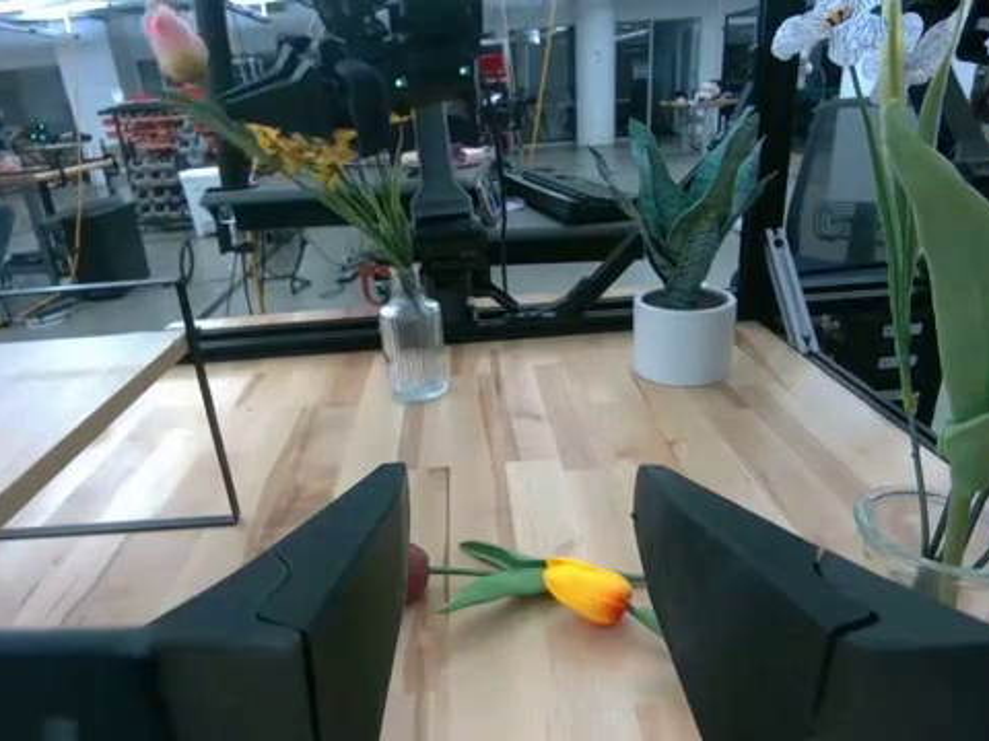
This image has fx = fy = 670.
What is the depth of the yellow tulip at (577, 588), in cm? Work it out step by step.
True span ≈ 5.1 cm
Edges: (544, 577), (628, 605)
Span in the image = √((628 - 544)² + (605 - 577)²) = 89 px
Depth = focal length × true span / span in the image = 670 × 5.1 / 89 = 38.4 cm
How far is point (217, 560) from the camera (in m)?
0.464
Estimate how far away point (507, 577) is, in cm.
40.9
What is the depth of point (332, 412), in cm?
67.1
